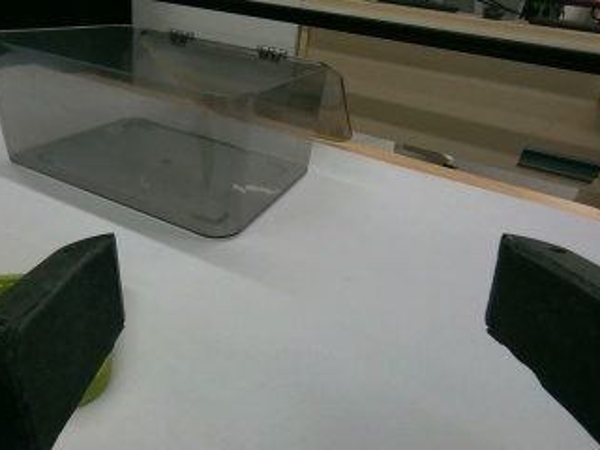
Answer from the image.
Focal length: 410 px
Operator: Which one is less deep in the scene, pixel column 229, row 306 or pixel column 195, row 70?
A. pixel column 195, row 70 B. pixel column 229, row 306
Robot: B
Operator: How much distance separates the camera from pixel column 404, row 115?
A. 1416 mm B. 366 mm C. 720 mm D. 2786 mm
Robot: A
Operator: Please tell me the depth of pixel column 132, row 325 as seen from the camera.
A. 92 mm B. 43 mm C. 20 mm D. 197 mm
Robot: D
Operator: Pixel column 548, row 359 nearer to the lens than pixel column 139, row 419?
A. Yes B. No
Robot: A
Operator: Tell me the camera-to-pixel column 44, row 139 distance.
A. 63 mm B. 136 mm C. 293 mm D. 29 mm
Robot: C
